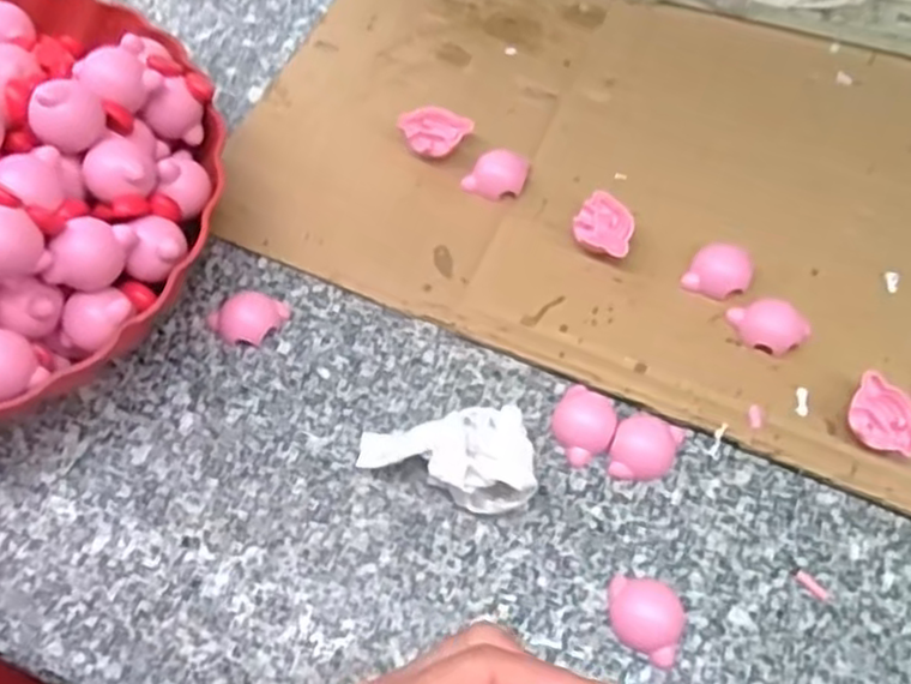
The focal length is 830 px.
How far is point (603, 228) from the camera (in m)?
0.402
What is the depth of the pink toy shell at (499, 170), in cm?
42.7
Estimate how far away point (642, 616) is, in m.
0.336
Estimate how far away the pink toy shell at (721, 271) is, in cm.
40.0
